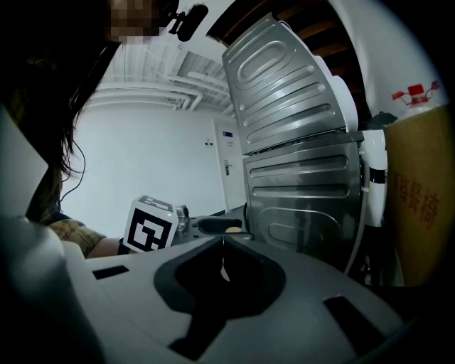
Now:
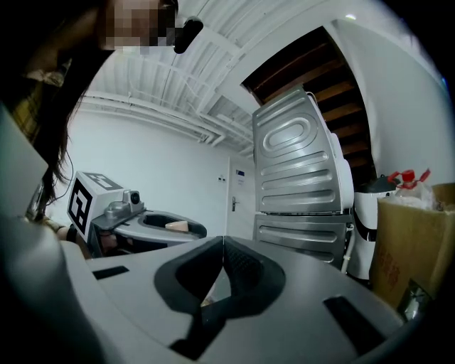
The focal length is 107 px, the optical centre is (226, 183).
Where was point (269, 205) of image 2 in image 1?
[255, 142]
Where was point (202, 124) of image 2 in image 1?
[174, 87]
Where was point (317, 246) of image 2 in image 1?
[324, 177]
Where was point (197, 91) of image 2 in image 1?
[160, 54]
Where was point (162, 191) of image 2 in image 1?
[148, 169]
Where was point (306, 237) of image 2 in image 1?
[308, 168]
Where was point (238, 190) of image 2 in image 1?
[229, 152]
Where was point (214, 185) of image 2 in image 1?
[201, 151]
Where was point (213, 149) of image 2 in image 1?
[192, 114]
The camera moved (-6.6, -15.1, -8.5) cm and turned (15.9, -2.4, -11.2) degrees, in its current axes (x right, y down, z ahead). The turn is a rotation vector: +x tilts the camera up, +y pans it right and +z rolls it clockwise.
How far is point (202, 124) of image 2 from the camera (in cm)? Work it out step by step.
Match in image 1: (174, 87)
Lens distortion: too large to triangulate
Estimated depth ≈ 165.8 cm
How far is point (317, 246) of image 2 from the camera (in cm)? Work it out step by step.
Match in image 1: (324, 177)
Lens distortion: too large to triangulate
Estimated depth ≈ 34.3 cm
